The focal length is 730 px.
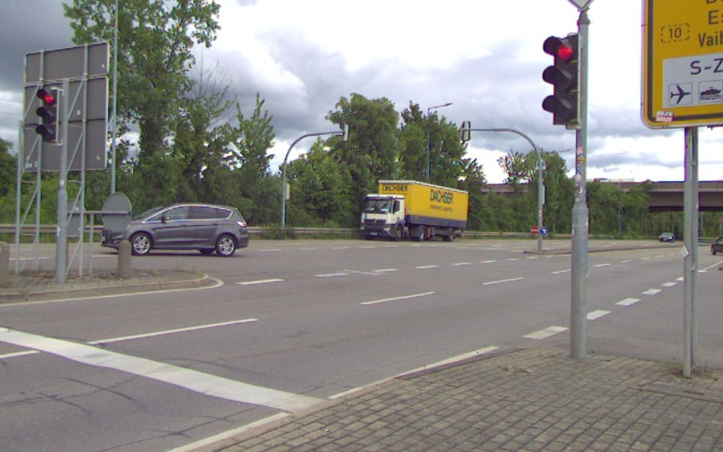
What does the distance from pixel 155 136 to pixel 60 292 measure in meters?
24.7

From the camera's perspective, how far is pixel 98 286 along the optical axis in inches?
477

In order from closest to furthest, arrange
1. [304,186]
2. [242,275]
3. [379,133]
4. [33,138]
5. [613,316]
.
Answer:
1. [613,316]
2. [33,138]
3. [242,275]
4. [304,186]
5. [379,133]

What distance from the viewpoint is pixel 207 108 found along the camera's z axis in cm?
3856

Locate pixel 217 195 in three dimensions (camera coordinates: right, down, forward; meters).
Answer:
(-7.77, -1.58, 38.80)

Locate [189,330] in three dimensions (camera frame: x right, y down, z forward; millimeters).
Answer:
(-2029, 1183, 8475)

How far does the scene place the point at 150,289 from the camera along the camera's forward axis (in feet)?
40.6

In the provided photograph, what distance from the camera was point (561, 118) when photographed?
316 inches

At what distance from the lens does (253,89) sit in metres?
44.9

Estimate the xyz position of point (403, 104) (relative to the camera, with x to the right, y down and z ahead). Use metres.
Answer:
(3.44, -10.16, 64.60)

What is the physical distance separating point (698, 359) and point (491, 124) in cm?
3149

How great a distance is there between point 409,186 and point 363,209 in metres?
4.26

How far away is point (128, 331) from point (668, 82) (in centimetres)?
620

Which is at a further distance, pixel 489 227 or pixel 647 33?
pixel 489 227

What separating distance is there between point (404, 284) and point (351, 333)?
6.28 m

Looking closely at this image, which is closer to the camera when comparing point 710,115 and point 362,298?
point 710,115

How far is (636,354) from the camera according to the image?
8096 mm

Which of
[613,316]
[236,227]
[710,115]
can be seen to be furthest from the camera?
[236,227]

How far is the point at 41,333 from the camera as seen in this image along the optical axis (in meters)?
7.60

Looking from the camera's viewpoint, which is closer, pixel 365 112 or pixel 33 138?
pixel 33 138

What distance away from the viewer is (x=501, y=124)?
3946cm

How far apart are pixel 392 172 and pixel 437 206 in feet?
14.1

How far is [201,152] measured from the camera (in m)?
38.5
